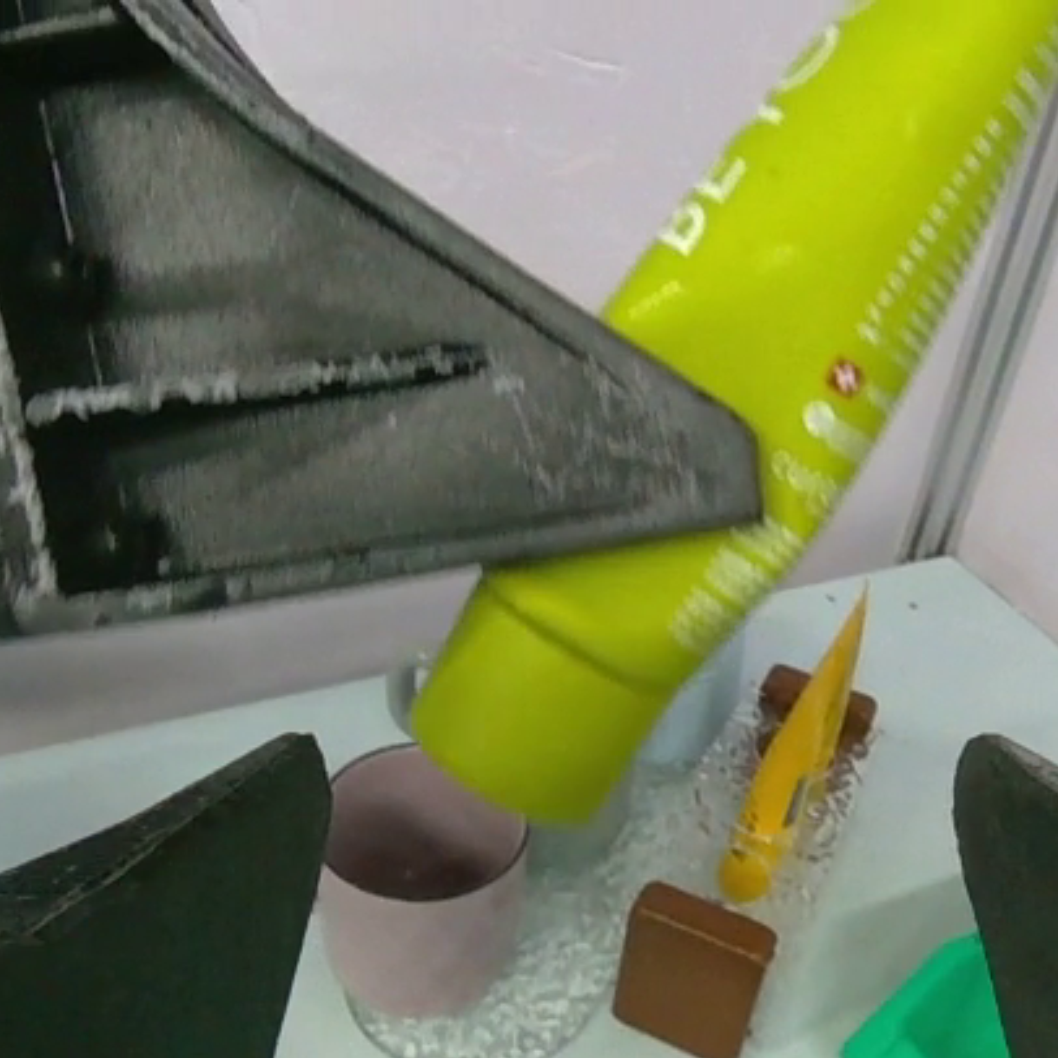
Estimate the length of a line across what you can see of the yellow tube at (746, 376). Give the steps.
Physical size ≈ 3.5 cm
Edges: (612, 298), (866, 447)
Size in pixels = sqrt((866 - 612)^2 + (447 - 298)^2) = 294 px
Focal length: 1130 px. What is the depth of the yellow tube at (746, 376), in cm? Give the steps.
Depth = focal length * physical size / size in pixels = 1130 * 3.5 / 294 = 13.5 cm
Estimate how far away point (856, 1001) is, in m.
0.525
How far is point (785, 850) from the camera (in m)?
0.525
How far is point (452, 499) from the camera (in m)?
0.127
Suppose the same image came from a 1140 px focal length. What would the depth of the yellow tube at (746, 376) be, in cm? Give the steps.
Depth = focal length * physical size / size in pixels = 1140 * 3.5 / 294 = 13.6 cm
